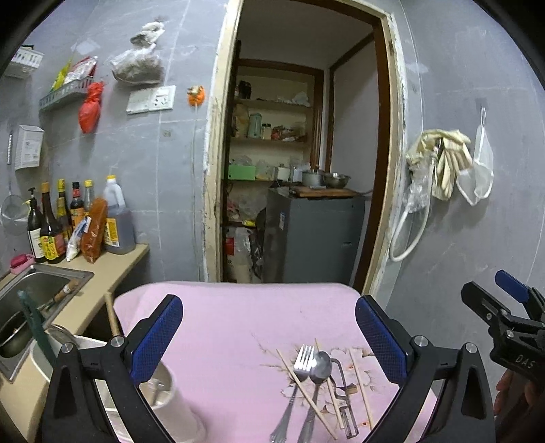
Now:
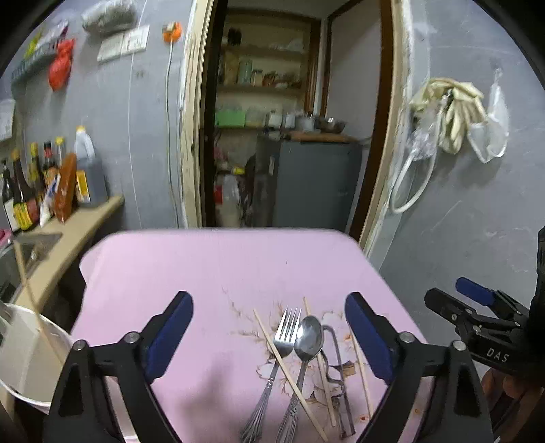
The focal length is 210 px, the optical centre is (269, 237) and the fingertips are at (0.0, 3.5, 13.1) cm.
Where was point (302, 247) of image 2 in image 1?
[314, 299]
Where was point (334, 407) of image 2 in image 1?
[342, 415]
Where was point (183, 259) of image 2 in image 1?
[217, 309]
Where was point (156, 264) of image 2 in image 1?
[194, 312]
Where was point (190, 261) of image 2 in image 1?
[222, 310]
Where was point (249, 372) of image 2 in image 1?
[276, 394]
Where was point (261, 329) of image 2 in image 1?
[283, 362]
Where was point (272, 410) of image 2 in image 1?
[294, 419]
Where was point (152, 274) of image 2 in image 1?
[191, 320]
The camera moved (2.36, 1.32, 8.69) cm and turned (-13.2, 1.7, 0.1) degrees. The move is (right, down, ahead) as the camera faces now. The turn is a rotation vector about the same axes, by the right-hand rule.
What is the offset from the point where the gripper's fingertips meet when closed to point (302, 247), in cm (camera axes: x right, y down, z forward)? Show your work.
Same point in image 1: (314, 299)
Lens distortion: small
With the camera's turn undone = (314, 299) rotated by (13.2, -1.7, -0.1) degrees = (306, 249)
Disparity in x = 306 - 302 = 4 px, too small to triangulate
Depth by eye ≈ 38.1 cm
Right of the camera ≈ 6.2 cm
Down from the camera ≈ 1.7 cm
Offset = (right, down, depth) - fingertips = (6.2, 1.7, 38.1) - (0.0, 3.5, 13.1) = (6.2, -1.8, 25.0) cm
Between the fingers? no
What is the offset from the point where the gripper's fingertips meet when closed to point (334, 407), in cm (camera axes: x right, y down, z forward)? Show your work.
Same point in image 1: (342, 415)
Lens distortion: too large to triangulate
Depth by eye ≈ 15.4 cm
Right of the camera ≈ 6.7 cm
Down from the camera ≈ 17.4 cm
Offset = (right, down, depth) - fingertips = (6.7, 17.4, 15.4) - (0.0, 3.5, 13.1) = (6.7, 13.9, 2.3) cm
Between the fingers? no
